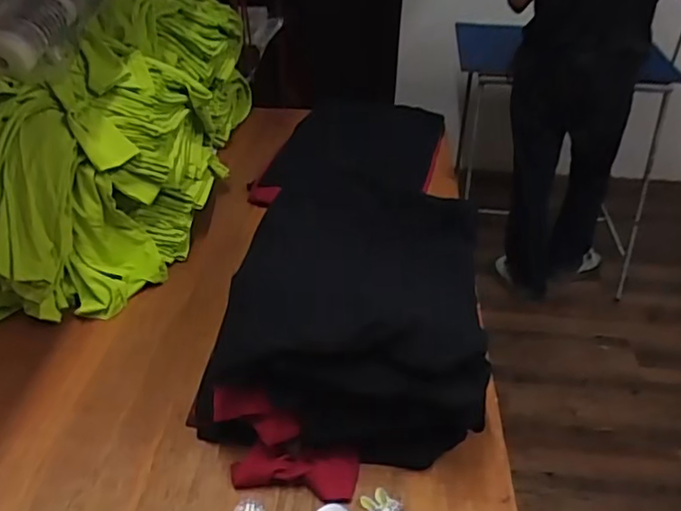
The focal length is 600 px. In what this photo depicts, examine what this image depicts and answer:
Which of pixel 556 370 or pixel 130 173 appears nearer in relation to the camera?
pixel 130 173

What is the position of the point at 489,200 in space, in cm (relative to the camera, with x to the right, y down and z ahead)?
(63.4, -23.4, 259.8)

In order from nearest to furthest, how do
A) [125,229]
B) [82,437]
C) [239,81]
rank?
[82,437] → [125,229] → [239,81]

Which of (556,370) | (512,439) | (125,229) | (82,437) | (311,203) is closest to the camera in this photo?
(82,437)

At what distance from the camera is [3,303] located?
3.227ft

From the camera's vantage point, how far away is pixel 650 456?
1.778 m

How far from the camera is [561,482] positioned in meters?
1.698

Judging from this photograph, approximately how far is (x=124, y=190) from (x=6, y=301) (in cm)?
26.7

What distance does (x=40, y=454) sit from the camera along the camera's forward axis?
79.3cm

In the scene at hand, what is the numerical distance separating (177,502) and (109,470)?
99 millimetres

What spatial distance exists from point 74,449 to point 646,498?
1.528m

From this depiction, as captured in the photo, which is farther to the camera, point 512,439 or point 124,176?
point 512,439

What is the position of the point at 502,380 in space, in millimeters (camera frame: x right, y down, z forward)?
(515, 401, 1949)

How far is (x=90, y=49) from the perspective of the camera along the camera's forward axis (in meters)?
1.019

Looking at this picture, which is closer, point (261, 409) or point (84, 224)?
point (261, 409)

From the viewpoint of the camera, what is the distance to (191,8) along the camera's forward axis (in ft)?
4.286

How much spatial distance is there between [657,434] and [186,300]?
4.932 ft

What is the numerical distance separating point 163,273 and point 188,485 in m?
0.408

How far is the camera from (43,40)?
0.980 metres

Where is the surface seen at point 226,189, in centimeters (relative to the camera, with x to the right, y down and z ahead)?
(-24.9, -14.4, 131.0)

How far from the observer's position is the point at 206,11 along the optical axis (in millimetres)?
1321

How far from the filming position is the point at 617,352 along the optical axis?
2.114 metres

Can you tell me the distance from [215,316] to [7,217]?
1.312ft
